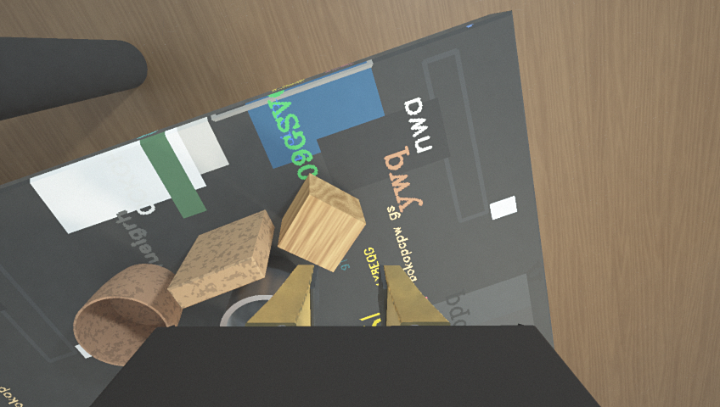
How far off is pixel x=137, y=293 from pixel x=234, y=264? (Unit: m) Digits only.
0.07
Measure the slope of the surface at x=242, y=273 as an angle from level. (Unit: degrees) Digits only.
0
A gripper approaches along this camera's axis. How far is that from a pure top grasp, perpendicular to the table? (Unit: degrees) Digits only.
24
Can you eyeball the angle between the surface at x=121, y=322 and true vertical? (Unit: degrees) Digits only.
10
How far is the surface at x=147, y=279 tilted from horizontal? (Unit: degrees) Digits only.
86
